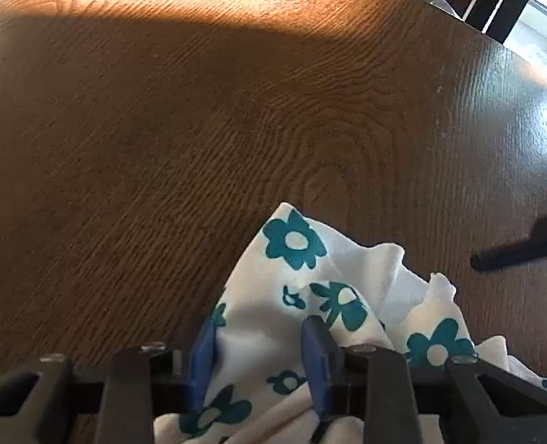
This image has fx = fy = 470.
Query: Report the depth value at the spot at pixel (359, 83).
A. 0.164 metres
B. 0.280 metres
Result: B.
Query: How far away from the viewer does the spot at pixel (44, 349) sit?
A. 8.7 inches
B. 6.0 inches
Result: B.
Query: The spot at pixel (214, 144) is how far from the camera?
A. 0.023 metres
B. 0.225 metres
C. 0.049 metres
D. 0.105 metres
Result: B.
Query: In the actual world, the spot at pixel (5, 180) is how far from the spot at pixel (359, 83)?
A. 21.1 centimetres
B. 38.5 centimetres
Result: A.
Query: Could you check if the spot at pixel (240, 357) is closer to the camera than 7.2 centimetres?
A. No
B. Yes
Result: A.
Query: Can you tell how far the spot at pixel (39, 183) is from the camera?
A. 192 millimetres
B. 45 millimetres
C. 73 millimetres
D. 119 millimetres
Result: A.
